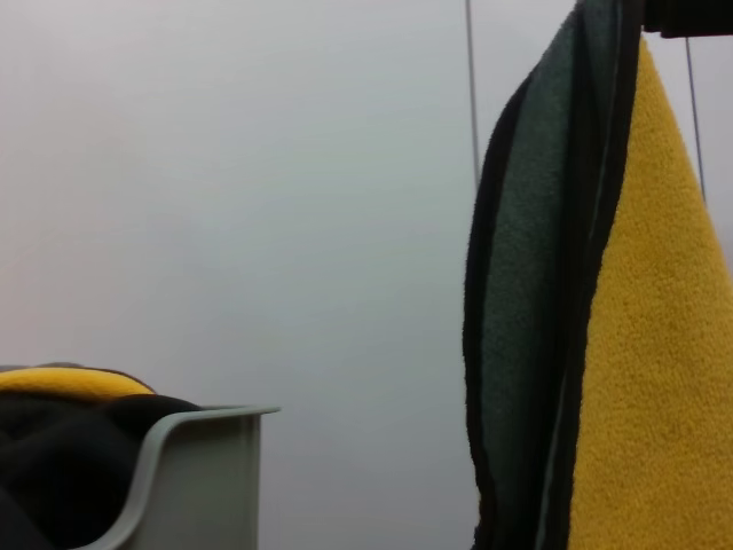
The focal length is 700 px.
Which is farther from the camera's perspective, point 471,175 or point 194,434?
point 471,175

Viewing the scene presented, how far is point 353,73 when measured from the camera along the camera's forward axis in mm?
538

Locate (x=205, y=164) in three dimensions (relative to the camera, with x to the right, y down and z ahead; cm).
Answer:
(-10.4, -7.7, 47.6)

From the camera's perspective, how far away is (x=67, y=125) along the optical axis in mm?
435

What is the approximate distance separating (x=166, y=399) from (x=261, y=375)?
224 millimetres

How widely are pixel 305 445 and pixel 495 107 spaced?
0.330 meters

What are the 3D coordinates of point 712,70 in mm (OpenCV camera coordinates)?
(388, -228, 772)

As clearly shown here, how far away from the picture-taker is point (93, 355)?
1.399 ft

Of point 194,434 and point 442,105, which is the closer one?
point 194,434

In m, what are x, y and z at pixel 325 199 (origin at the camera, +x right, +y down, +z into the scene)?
(-0.024, -0.058, 0.515)

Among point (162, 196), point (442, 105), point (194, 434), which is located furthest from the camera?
point (442, 105)

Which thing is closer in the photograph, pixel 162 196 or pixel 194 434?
pixel 194 434

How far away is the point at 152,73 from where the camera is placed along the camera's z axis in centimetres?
46.5

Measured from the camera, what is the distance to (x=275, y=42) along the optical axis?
509mm

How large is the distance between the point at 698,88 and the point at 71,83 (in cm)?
65.0

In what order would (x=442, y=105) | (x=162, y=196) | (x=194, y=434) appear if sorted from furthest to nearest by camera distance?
(x=442, y=105) → (x=162, y=196) → (x=194, y=434)

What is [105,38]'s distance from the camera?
1.483 feet

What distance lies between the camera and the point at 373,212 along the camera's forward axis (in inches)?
21.03

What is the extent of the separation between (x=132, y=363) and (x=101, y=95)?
0.171 metres

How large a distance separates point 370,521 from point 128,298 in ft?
0.750

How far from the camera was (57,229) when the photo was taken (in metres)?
0.426

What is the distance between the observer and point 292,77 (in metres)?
0.513

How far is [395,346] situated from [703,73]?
51.0cm
